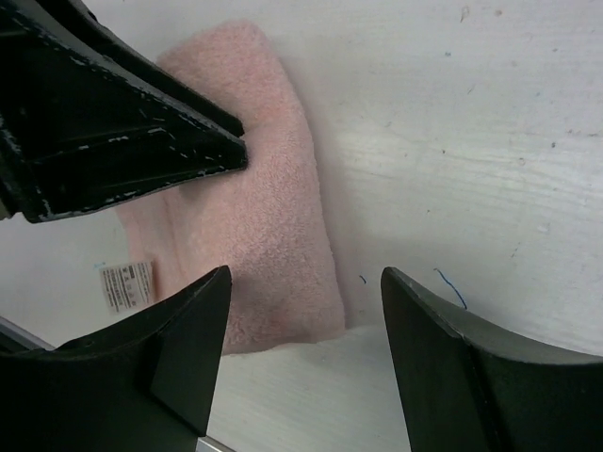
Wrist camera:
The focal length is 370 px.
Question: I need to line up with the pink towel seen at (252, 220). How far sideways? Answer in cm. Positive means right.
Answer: -2.3

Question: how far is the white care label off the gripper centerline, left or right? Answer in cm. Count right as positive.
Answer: -11.2

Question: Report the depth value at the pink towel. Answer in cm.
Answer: 15.9

